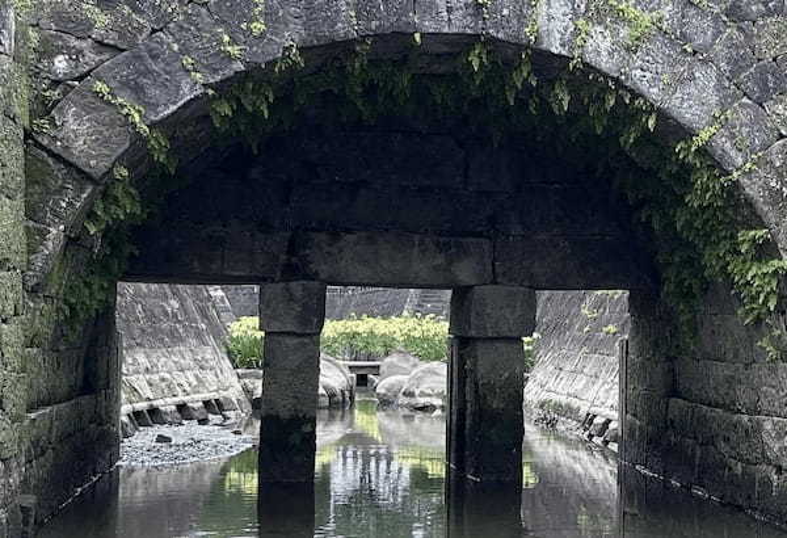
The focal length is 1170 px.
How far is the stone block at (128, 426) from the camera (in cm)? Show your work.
Edges: (127, 414), (127, 438)
Actual size ≈ 27.8 cm
Apparent size = 438 − 414 = 24 px
Depth = focal length × actual size ÷ apparent size = 1170 × 27.8 ÷ 24 = 1355.2 cm
